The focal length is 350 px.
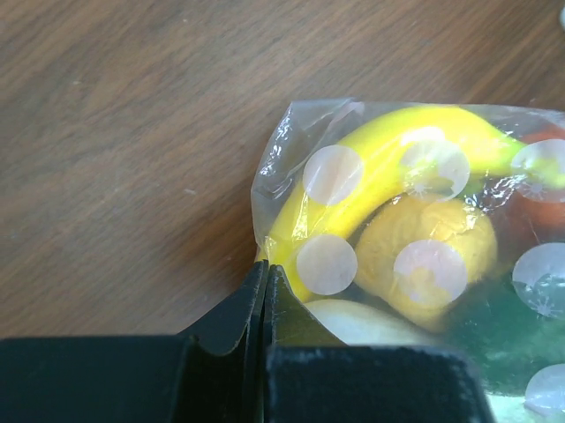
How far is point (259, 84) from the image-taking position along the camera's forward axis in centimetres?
19.5

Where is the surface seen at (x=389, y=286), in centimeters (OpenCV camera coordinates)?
(4.5, 3.2, 15.4)

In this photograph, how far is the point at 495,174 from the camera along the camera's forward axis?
0.539ft

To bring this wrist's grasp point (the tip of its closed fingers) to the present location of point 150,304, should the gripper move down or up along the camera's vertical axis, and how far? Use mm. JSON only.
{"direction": "down", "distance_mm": 28}

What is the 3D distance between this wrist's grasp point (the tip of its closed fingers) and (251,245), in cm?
6.3

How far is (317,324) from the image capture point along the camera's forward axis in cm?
8.3

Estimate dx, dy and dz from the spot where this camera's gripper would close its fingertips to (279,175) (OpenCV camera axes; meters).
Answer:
(0.003, -0.047, 0.054)

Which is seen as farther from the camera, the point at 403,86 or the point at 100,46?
the point at 403,86

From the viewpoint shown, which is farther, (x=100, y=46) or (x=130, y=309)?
(x=130, y=309)

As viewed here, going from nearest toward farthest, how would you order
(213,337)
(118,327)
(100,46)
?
(213,337) < (100,46) < (118,327)

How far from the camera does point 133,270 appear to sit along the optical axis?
0.641 feet

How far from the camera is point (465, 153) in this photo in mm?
161

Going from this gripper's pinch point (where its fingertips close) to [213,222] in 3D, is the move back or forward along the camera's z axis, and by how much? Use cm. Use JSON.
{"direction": "forward", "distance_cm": 5.3}

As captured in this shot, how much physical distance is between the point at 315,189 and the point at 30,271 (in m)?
0.16

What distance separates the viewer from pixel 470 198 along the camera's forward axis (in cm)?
16.5

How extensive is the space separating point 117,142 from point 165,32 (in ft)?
0.21

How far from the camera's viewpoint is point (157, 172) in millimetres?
190

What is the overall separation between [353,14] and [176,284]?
191 mm

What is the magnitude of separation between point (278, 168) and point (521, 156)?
12.4 cm

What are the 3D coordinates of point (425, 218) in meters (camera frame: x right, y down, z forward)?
(0.064, 0.002, 0.160)

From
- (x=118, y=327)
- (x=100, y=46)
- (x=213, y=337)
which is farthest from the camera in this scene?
(x=118, y=327)

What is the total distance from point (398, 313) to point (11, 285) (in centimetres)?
20.0

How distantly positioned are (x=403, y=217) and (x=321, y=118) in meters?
0.08

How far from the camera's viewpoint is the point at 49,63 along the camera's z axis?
0.17m

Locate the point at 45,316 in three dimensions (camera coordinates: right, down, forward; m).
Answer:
(-0.135, 0.057, 0.188)

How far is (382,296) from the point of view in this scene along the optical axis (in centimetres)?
15.3
